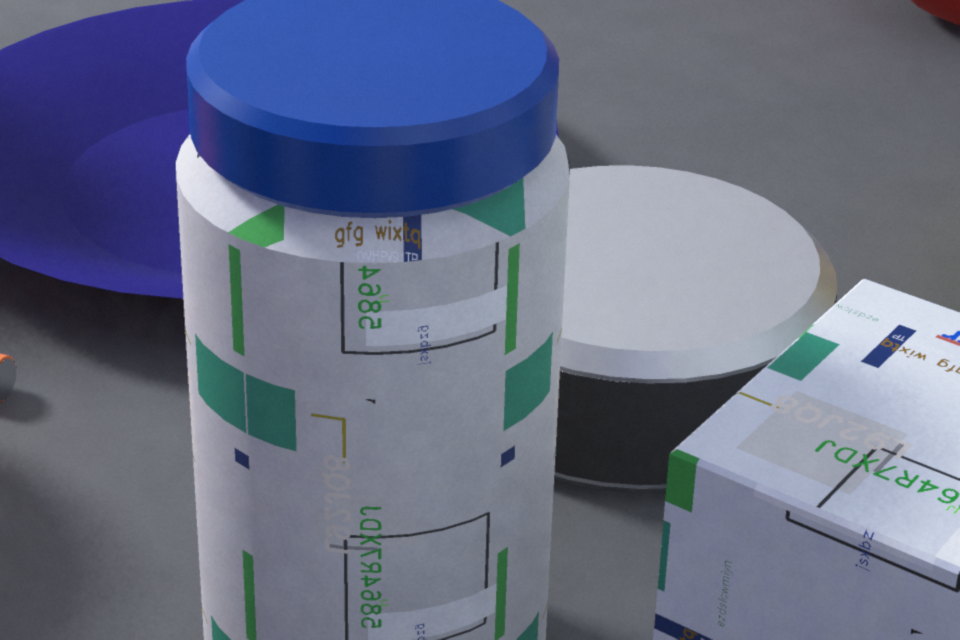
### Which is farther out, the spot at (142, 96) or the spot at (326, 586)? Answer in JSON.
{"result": "spot at (142, 96)"}

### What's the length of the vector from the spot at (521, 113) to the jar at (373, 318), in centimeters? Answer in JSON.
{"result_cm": 3.7}

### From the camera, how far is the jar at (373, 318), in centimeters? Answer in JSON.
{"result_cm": 31.9}

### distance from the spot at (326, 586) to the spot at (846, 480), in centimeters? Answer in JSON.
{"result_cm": 8.7}

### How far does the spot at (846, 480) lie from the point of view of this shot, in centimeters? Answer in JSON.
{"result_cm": 31.5}

